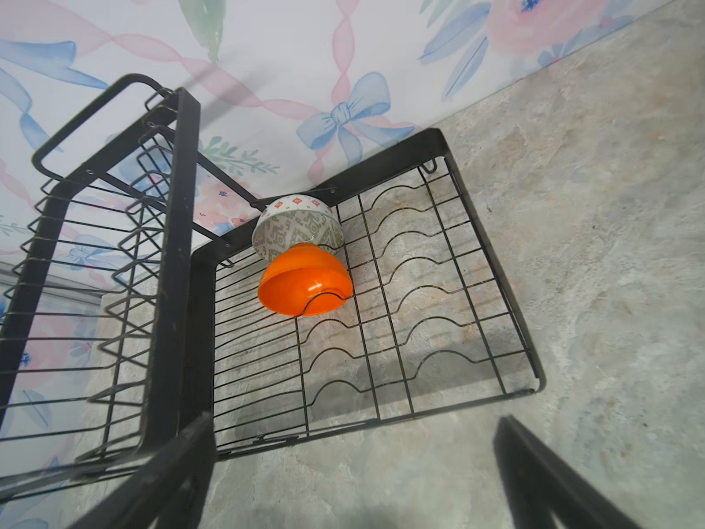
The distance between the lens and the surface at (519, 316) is 26.1 cm.
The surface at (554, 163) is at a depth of 34.8 cm.
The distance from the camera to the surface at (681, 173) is 29.2 cm.
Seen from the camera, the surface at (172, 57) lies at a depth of 33.4 cm.
